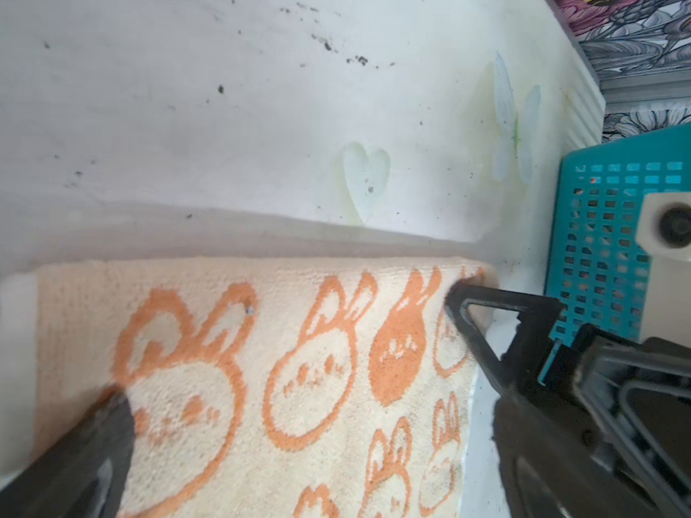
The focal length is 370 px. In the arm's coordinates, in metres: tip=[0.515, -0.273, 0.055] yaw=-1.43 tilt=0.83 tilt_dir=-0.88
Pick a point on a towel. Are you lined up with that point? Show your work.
Towel: at (258, 401)
Where the gripper would land if it went straight down: (238, 368)
Error right in the image ≈ 0.008 m
Error up in the image ≈ -0.014 m
Image right, in the arm's axes = (cos(yaw), sin(yaw)) = (cos(-1.43), sin(-1.43)) = (0.140, -0.990)
Image up, in the arm's axes = (-sin(yaw), cos(yaw)) = (0.990, 0.140)
Move = error right * image right + error up * image up = 0.008 * (0.140, -0.990) + (-0.014) * (0.990, 0.140) = (-0.013, -0.010) m
Target = tip + move = (0.515, -0.273) + (-0.013, -0.010) = (0.502, -0.283) m
Length of the move = sqrt((-0.013)^2 + (-0.010)^2) = 0.016 m
Lined up (within 0.02 m)? 0.016 < 0.02, so yes
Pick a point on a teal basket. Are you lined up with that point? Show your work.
Teal basket: at (610, 242)
Where the gripper would land if it went straight down: (238, 368)
Error right in the image ≈ 0.355 m
Error up in the image ≈ 0.005 m
Image right, in the arm's axes = (cos(yaw), sin(yaw)) = (cos(-1.43), sin(-1.43)) = (0.140, -0.990)
Image up, in the arm's axes = (-sin(yaw), cos(yaw)) = (0.990, 0.140)
Move = error right * image right + error up * image up = 0.355 * (0.140, -0.990) + 0.005 * (0.990, 0.140) = (0.055, -0.351) m
Target = tip + move = (0.515, -0.273) + (0.055, -0.351) = (0.570, -0.624) m
Length of the move = sqrt(0.055^2 + (-0.351)^2) = 0.355 m
Lined up (within 0.02 m)? 0.355 >= 0.02, so no
